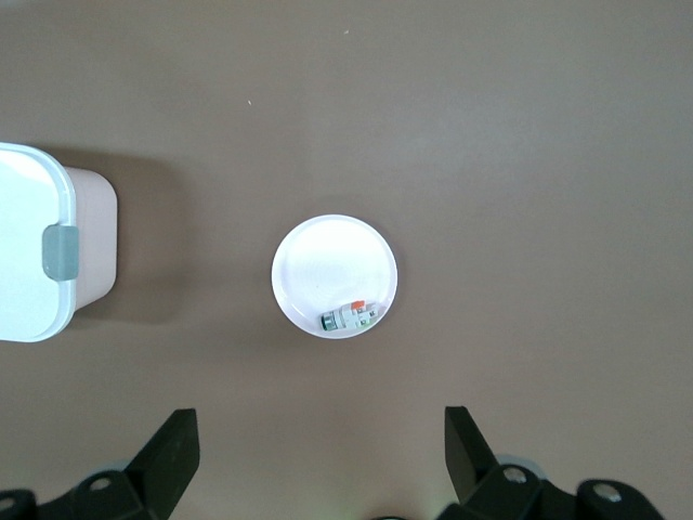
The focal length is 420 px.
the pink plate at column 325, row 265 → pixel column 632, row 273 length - 449 mm
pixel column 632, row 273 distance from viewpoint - 606 mm
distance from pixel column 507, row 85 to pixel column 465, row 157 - 112 mm
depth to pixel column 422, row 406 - 655 mm
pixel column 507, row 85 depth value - 576 mm
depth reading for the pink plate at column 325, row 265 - 621 mm
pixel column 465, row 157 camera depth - 594 mm
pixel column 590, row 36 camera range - 561 mm
